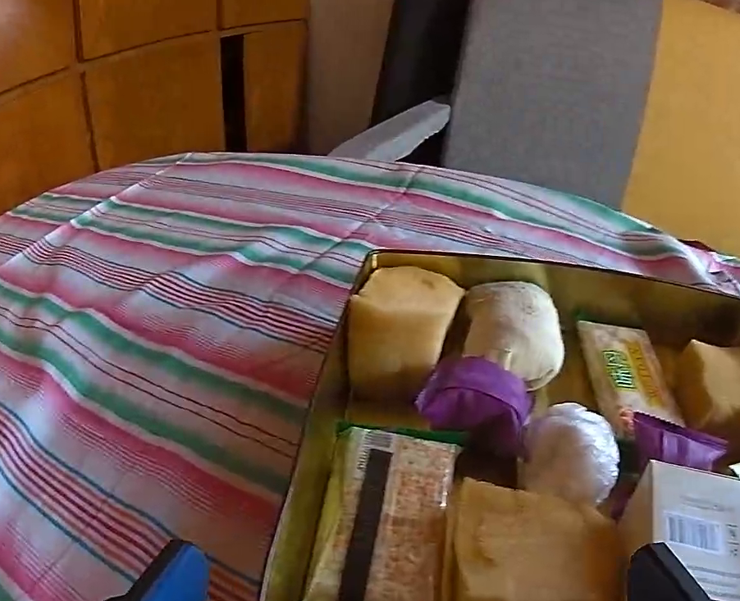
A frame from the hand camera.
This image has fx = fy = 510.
1. distance camera the point at x=423, y=344
Roughly is fine. Tell me briefly.
Close to 260 millimeters.
2. Out of the point at x=466, y=146 and the point at x=88, y=537, which one is the farther away? Tell me briefly.
It would be the point at x=466, y=146.
3. How far apart, point to point, are the point at x=508, y=552 and the point at x=466, y=146? Roughly is fine. Tell me briefly.
956 millimeters
